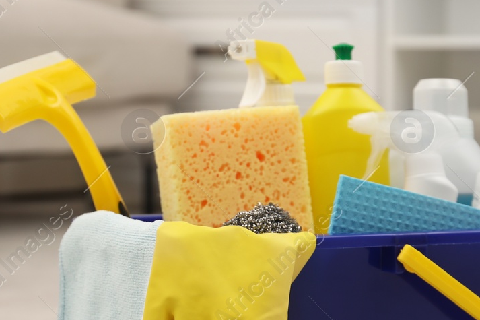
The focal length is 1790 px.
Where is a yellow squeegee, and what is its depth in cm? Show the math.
Location: (50, 106)
Edge pixels: (1, 69), (127, 211)
Span in the image = √((127 − 1)² + (211 − 69)²) = 190 px
True span ≈ 16.7 cm
Depth = focal length × true span / span in the image = 1790 × 16.7 / 190 = 157.3 cm
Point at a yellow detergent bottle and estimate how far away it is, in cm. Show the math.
Location: (338, 135)
Edge pixels: (324, 232), (349, 45)
Span in the image = √((349 − 324)² + (232 − 45)²) = 189 px
True span ≈ 17.1 cm
Depth = focal length × true span / span in the image = 1790 × 17.1 / 189 = 162.0 cm
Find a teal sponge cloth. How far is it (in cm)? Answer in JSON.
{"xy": [401, 210], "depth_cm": 147.5}
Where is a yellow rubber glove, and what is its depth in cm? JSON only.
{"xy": [220, 311], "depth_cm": 139.4}
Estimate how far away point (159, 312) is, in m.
1.401
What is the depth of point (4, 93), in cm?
153.8
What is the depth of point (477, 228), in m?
1.492
